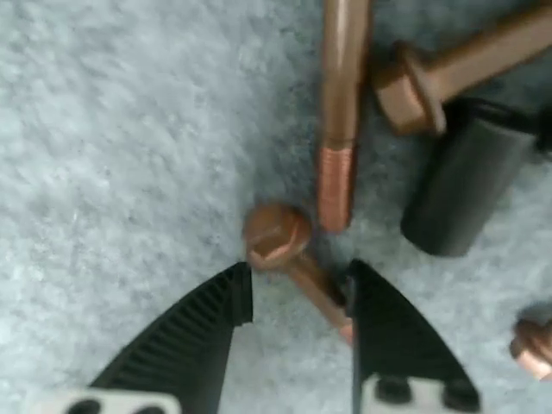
estimated depth of the spot at pixel column 191, row 128 ... 10.1 centimeters.
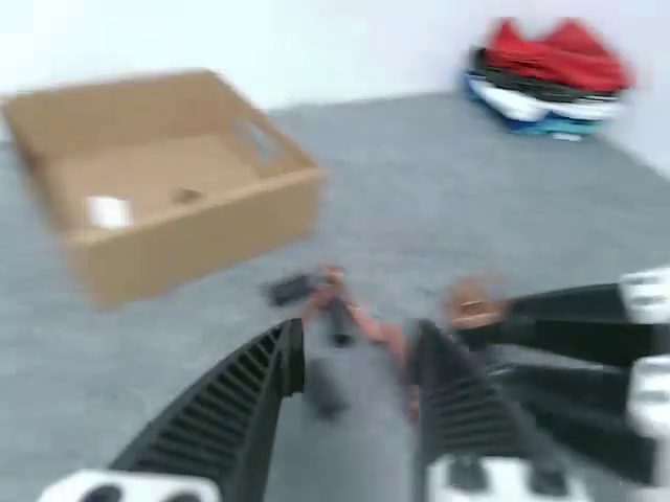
estimated depth of the spot at pixel column 518, row 128 ... 65.2 centimeters.
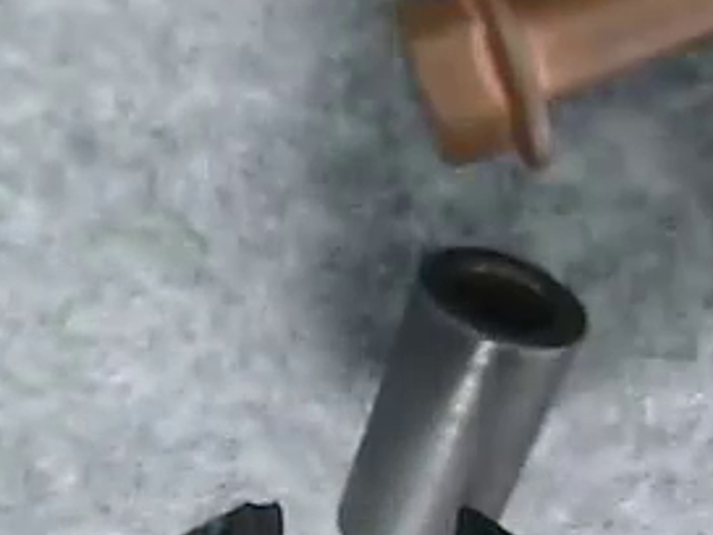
estimated depth of the spot at pixel column 659, row 195 ... 12.4 centimeters.
